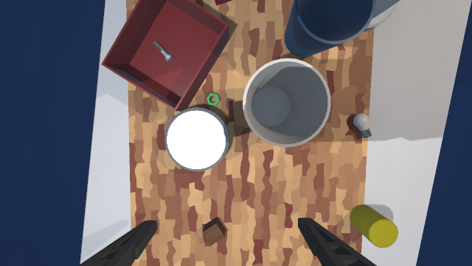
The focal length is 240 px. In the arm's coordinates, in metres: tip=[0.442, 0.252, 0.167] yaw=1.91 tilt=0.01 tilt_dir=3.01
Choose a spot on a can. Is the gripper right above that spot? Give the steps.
Can: at (197, 139)
Spot straight below the gripper: (231, 154)
Gap right in the picture ≈ -0.043 m
Gap up in the picture ≈ 0.027 m
Picture right, in the arm's axes = (cos(yaw), sin(yaw)) = (cos(1.91), sin(1.91)) = (-0.333, 0.943)
Picture up, in the arm's axes = (-sin(yaw), cos(yaw)) = (-0.943, -0.333)
Move = gap right · picture right + gap up · picture up = -0.043 · (-0.333, 0.943) + 0.027 · (-0.943, -0.333) = (-0.011, -0.050) m
Goal = tip + move = (0.442, 0.252) + (-0.011, -0.050) = (0.431, 0.202) m
Length of the move = √((-0.011)² + (-0.050)²) = 0.051 m
Lined up (within 0.02 m)? 0.051 ≥ 0.02, so no
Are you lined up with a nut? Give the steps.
Nut: at (209, 99)
Spot straight below the gripper: (231, 154)
Gap right in the picture ≈ -0.029 m
Gap up in the picture ≈ 0.079 m
Picture right, in the arm's axes = (cos(yaw), sin(yaw)) = (cos(1.91), sin(1.91)) = (-0.333, 0.943)
Picture up, in the arm's axes = (-sin(yaw), cos(yaw)) = (-0.943, -0.333)
Move = gap right · picture right + gap up · picture up = -0.029 · (-0.333, 0.943) + 0.079 · (-0.943, -0.333) = (-0.065, -0.054) m
Goal = tip + move = (0.442, 0.252) + (-0.065, -0.054) = (0.377, 0.198) m
Length of the move = √((-0.065)² + (-0.054)²) = 0.085 m
Lined up (within 0.02 m)? 0.085 ≥ 0.02, so no
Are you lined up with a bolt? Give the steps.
Bolt: at (164, 53)
Spot straight below the gripper: (231, 154)
Gap right in the picture ≈ -0.087 m
Gap up in the picture ≈ 0.143 m
Picture right, in the arm's axes = (cos(yaw), sin(yaw)) = (cos(1.91), sin(1.91)) = (-0.333, 0.943)
Picture up, in the arm's axes = (-sin(yaw), cos(yaw)) = (-0.943, -0.333)
Move = gap right · picture right + gap up · picture up = -0.087 · (-0.333, 0.943) + 0.143 · (-0.943, -0.333) = (-0.106, -0.130) m
Goal = tip + move = (0.442, 0.252) + (-0.106, -0.130) = (0.336, 0.122) m
Length of the move = √((-0.106)² + (-0.130)²) = 0.168 m
Lined up (within 0.02 m)? 0.168 ≥ 0.02, so no
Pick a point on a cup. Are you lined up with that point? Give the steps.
Cup: at (286, 103)
Spot straight below the gripper: (231, 154)
Gap right in the picture ≈ 0.081 m
Gap up in the picture ≈ 0.072 m
Picture right, in the arm's axes = (cos(yaw), sin(yaw)) = (cos(1.91), sin(1.91)) = (-0.333, 0.943)
Picture up, in the arm's axes = (-sin(yaw), cos(yaw)) = (-0.943, -0.333)
Move = gap right · picture right + gap up · picture up = 0.081 · (-0.333, 0.943) + 0.072 · (-0.943, -0.333) = (-0.095, 0.052) m
Goal = tip + move = (0.442, 0.252) + (-0.095, 0.052) = (0.347, 0.304) m
Length of the move = √((-0.095)² + 0.052²) = 0.108 m
Lined up (within 0.02 m)? 0.108 ≥ 0.02, so no
